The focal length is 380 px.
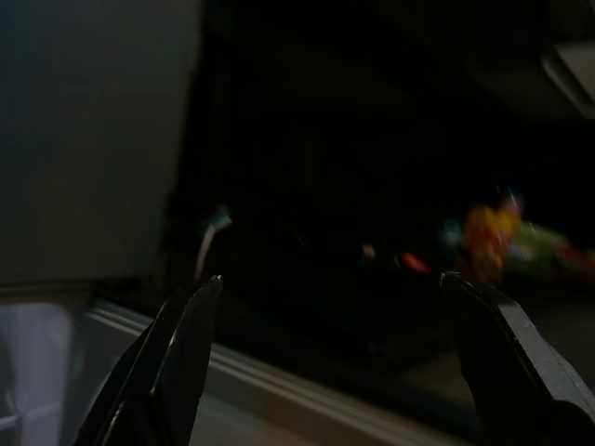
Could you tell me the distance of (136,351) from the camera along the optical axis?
0.07 m

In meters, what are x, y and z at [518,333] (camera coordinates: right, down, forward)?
(0.045, 0.024, 0.077)

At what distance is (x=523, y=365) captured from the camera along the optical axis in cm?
7.1

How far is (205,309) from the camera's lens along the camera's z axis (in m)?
0.10

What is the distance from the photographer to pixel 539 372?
0.07 metres

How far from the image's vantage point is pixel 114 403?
0.07 m

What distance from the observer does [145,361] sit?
0.239ft

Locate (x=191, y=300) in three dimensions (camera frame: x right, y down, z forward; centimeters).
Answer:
(-2.6, 2.0, 9.0)

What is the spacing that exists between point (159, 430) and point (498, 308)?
74 millimetres

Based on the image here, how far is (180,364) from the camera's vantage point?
3.11 inches

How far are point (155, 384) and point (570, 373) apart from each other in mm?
76

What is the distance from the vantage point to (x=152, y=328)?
3.19 inches

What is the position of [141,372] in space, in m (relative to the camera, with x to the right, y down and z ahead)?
(-0.030, 0.029, 0.071)

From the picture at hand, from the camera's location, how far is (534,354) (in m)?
0.07
